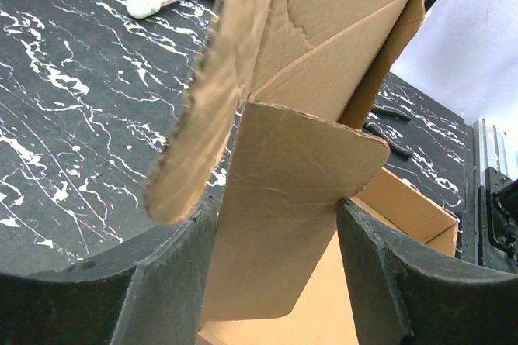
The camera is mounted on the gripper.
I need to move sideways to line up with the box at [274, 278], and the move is 0.1 centimetres to the left.
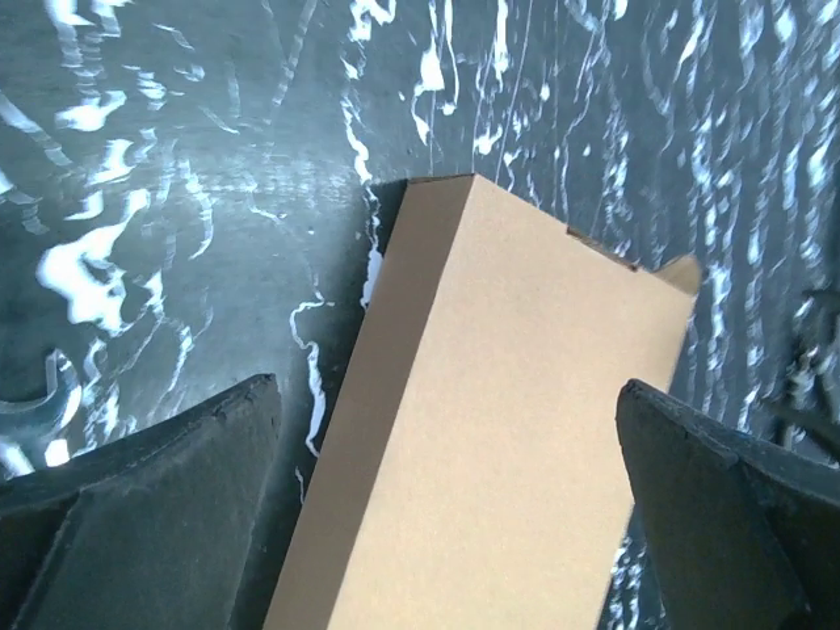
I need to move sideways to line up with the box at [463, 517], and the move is 0.6 centimetres to the right.
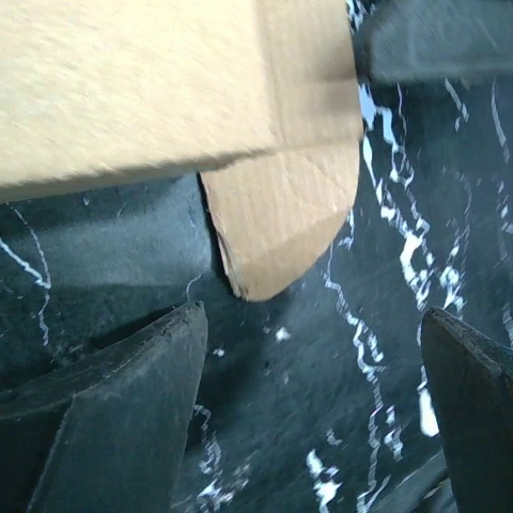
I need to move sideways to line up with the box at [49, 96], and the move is 4.2 centimetres to the left.
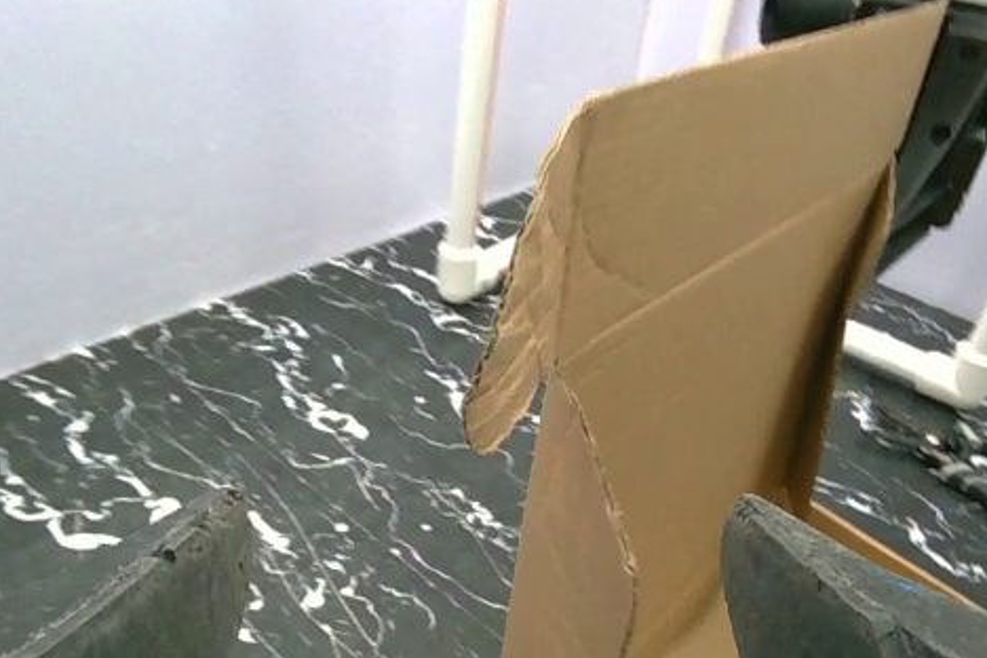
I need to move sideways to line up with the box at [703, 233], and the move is 5.6 centimetres to the right.
